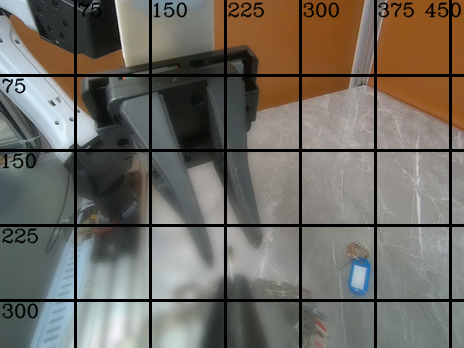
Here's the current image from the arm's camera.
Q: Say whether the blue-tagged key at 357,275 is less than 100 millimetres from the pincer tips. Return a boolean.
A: false
